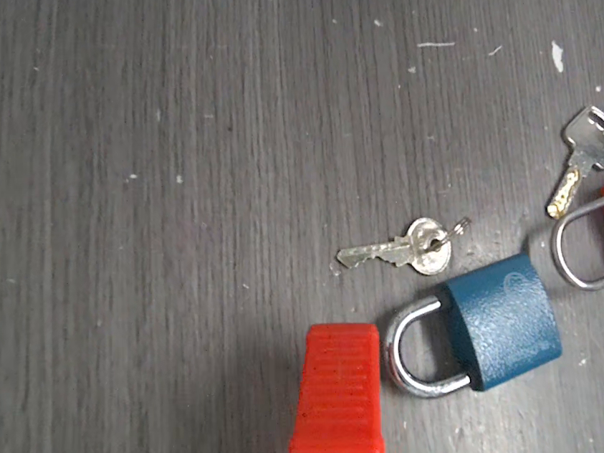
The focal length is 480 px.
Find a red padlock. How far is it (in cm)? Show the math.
Position in the image: (336, 427)
Endpoints: (290, 442), (384, 442)
Size in pixels = 384 - 290 = 94 px
Physical size ~ 2.0 cm
Distance = focal length * physical size / size in pixels = 480 * 2.0 / 94 = 10.2 cm
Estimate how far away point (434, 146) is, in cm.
18.5
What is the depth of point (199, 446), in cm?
14.8
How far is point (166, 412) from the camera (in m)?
0.148
